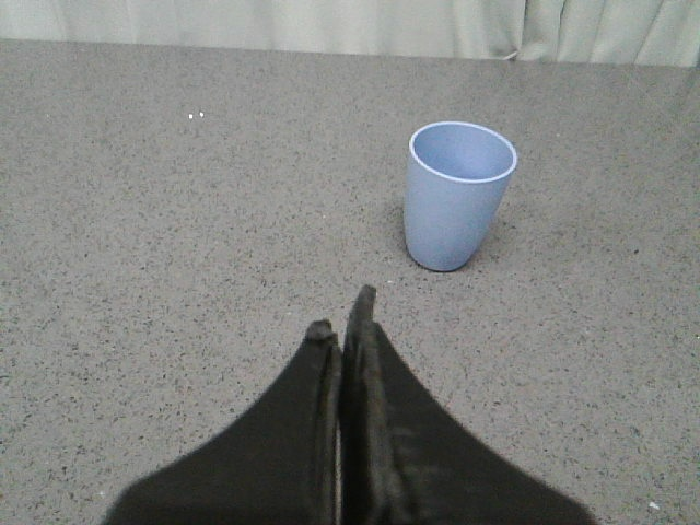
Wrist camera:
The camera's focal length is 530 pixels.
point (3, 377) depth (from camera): 14 inches
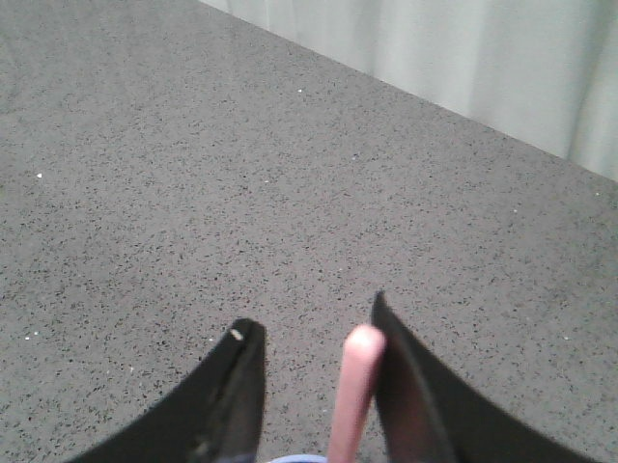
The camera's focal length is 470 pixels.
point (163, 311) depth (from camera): 15 inches
